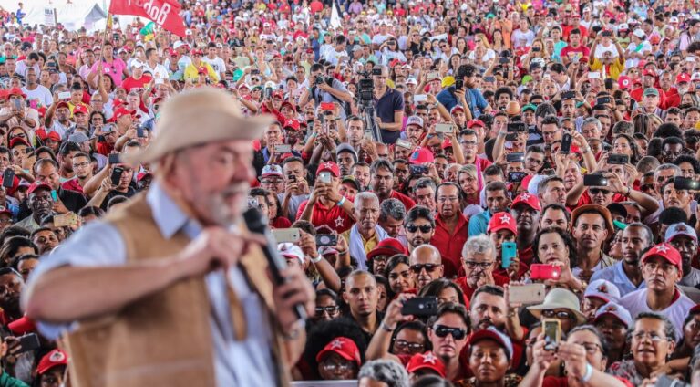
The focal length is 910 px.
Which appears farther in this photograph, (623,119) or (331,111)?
(623,119)

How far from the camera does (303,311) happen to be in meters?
1.71

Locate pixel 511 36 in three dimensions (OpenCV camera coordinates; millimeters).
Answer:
(2626, -2537, 14789)

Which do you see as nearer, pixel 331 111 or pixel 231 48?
pixel 331 111

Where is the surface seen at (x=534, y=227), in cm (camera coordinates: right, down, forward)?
(122, 23, 604)

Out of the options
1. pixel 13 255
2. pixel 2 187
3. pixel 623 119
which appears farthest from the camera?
pixel 623 119

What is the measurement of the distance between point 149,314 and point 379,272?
155 inches

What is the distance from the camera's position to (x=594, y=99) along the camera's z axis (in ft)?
34.3

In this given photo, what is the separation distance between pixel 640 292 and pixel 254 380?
145 inches

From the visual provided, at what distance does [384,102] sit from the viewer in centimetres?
972

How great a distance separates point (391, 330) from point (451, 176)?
3.60 m

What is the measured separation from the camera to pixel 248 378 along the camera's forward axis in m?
1.68

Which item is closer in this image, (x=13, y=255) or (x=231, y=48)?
(x=13, y=255)

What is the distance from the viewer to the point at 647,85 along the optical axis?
1110 cm

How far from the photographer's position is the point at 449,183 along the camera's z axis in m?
6.44

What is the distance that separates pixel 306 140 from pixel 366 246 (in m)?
3.32

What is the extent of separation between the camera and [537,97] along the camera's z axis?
10.2 meters

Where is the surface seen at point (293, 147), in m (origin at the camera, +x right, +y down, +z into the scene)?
(-0.55, -0.45, 8.98)

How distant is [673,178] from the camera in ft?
20.9

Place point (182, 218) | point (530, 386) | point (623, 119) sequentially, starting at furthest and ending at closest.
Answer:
point (623, 119)
point (530, 386)
point (182, 218)

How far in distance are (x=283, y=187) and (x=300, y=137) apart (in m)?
2.05

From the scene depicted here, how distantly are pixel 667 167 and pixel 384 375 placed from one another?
13.8 feet

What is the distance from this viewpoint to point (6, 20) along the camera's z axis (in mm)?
20469
